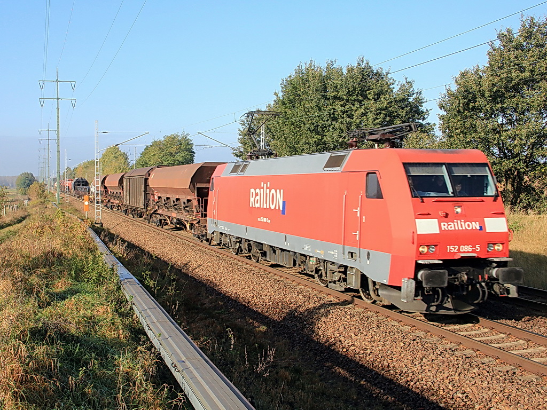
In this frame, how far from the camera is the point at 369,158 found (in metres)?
9.14

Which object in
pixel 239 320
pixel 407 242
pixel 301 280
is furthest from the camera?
pixel 301 280

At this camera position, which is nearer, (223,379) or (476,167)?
(223,379)

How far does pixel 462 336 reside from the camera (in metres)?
7.73

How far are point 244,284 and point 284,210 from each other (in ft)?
7.48

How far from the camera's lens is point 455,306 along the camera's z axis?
328 inches

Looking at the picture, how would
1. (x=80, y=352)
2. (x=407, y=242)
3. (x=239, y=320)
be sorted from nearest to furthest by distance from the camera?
(x=80, y=352) < (x=407, y=242) < (x=239, y=320)

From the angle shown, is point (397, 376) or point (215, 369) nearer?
point (215, 369)

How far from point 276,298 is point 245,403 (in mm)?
6874

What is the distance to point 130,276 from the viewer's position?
31.8 feet

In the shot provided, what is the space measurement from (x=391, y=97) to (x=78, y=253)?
20.8 m

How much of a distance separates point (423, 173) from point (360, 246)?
1890 millimetres

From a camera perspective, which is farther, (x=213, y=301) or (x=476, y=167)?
(x=213, y=301)

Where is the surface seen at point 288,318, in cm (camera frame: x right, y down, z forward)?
(31, 238, 942)

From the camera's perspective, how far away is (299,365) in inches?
281

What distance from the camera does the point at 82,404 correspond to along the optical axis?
13.8 ft

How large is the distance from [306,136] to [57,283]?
2347 cm

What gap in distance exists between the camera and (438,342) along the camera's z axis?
7668 mm

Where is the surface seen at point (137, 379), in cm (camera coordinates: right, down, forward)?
(-143, 184, 477)

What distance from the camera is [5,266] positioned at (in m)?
9.29

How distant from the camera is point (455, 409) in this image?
558cm

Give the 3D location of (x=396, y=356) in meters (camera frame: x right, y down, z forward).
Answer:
(1.95, 2.41, 7.16)

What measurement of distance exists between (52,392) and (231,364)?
9.88 ft
